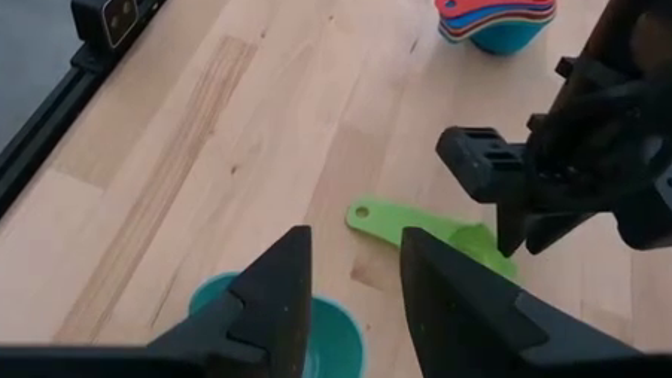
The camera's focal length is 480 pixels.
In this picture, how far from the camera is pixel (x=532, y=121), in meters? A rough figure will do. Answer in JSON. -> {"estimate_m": 0.32}
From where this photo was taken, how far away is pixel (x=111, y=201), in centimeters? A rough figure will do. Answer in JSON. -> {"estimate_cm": 35}
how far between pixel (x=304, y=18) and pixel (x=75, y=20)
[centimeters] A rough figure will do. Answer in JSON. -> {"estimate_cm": 21}
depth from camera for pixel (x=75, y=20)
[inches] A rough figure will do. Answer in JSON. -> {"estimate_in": 14}
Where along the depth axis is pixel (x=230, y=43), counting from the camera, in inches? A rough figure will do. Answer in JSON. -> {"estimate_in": 17}
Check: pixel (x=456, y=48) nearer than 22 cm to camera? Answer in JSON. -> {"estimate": false}
